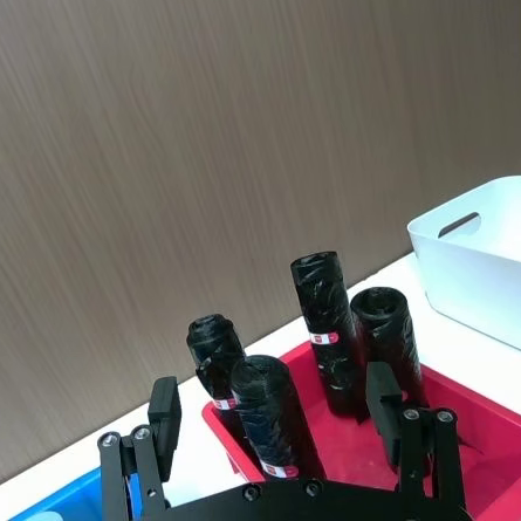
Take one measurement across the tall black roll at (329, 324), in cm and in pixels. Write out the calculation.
Real span ≈ 16.6 cm
Endpoints: (312, 254), (352, 415)
Apparent span = √((352 - 312)² + (415 - 254)²) = 166 px
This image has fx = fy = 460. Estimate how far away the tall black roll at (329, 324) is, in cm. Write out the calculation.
Distance = focal length · real span / apparent span = 460 · 16.6 / 166 = 46.0 cm
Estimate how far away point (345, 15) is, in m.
0.61
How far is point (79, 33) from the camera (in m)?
0.48
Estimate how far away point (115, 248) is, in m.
0.53
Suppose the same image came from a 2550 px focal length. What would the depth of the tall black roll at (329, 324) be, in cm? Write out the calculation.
Distance = focal length · real span / apparent span = 2550 · 16.6 / 166 = 255.0 cm
